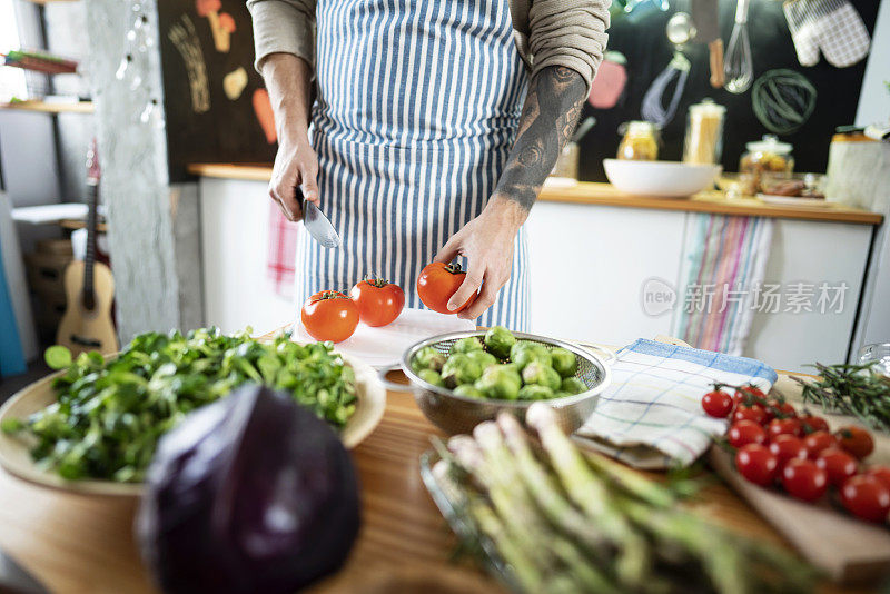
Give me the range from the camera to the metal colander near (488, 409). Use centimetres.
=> around 71 centimetres
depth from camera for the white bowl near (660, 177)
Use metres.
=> around 1.73 metres
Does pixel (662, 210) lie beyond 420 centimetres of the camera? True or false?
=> false
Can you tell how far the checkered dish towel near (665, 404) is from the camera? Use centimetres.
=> around 82 centimetres
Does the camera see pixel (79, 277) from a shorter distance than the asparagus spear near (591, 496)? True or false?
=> false
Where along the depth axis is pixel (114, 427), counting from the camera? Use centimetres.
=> around 60 centimetres
